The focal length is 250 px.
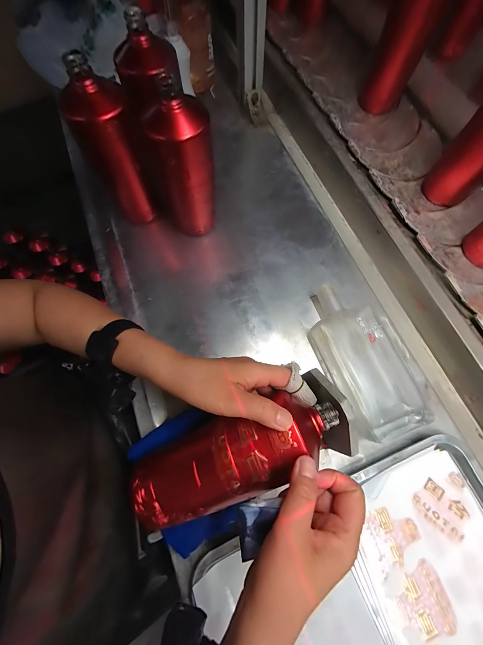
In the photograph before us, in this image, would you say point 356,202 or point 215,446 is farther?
point 356,202

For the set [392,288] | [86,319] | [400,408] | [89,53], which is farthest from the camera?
[89,53]

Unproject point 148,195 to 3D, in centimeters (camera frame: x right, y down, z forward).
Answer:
(-17.1, -23.2, 46.5)

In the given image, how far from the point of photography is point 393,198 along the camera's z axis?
454 millimetres

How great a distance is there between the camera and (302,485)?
20.0cm

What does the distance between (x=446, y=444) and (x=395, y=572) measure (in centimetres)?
16.9

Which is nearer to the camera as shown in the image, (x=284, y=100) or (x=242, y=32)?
(x=242, y=32)

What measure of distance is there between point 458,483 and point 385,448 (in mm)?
100

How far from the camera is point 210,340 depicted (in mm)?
399

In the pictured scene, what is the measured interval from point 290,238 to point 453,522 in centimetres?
47.2

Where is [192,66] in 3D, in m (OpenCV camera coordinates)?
(-0.119, -0.624, 0.618)

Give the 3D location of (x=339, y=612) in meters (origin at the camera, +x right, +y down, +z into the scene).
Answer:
(0.116, 0.346, 0.302)

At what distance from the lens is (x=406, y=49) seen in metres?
0.466

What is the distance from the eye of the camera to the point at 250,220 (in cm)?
48.2

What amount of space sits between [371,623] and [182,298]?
47.9cm

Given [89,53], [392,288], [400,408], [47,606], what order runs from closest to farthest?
[47,606] → [400,408] → [392,288] → [89,53]

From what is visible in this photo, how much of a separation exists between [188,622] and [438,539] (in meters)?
0.310

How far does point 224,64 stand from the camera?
2.090ft

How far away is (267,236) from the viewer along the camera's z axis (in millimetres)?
470

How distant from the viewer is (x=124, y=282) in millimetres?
420

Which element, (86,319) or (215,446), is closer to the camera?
(215,446)

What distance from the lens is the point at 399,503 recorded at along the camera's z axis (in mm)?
328

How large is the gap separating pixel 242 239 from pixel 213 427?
1.081 feet
